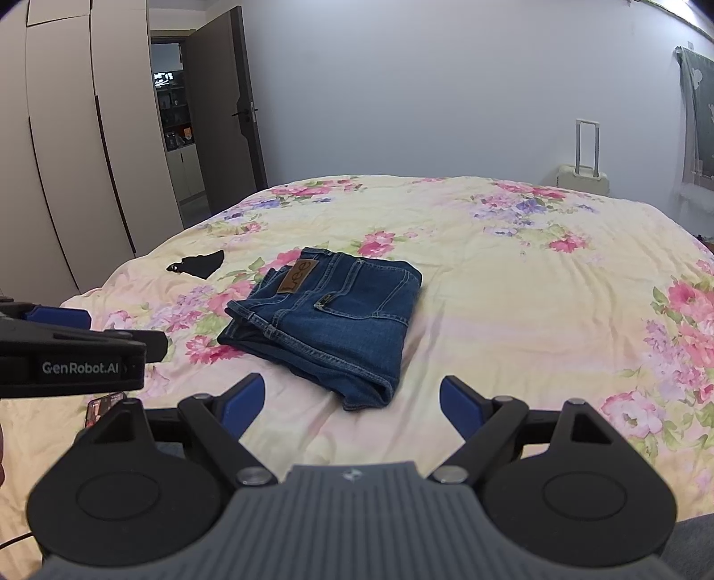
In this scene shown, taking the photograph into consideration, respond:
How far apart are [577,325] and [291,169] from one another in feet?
8.629

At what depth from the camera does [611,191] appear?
1.669 metres

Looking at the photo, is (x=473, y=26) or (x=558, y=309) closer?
(x=558, y=309)

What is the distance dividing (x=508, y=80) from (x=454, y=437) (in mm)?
2235

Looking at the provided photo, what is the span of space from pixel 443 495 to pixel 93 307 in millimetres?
797

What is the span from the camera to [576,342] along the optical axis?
379 mm

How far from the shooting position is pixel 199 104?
236.9cm

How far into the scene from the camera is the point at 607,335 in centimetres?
37.3

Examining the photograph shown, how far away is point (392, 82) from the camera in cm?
196.0

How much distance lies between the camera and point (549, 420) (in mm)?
80

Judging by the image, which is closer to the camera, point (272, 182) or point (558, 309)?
point (558, 309)

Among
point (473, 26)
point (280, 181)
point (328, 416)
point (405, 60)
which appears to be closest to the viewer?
point (328, 416)

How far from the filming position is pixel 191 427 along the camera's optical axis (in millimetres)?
72

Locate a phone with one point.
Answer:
[101, 408]

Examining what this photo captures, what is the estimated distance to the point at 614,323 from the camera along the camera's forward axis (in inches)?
15.26

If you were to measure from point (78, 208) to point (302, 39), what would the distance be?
1.993m

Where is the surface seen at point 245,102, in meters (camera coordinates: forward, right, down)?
(2.144, -0.827, -1.506)

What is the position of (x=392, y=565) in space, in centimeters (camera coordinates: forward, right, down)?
(3.5, 0.5, 3.7)
